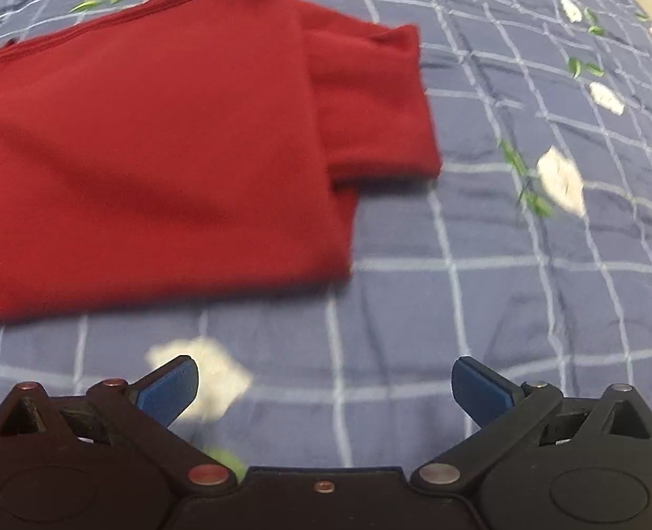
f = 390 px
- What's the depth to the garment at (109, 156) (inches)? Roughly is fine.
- 7in
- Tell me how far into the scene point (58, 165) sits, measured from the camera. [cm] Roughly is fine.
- 18cm
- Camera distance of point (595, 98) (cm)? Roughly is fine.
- 29cm
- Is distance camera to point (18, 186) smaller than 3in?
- no
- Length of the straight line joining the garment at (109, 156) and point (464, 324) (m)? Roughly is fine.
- 0.22m
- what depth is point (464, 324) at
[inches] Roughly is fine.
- 8in
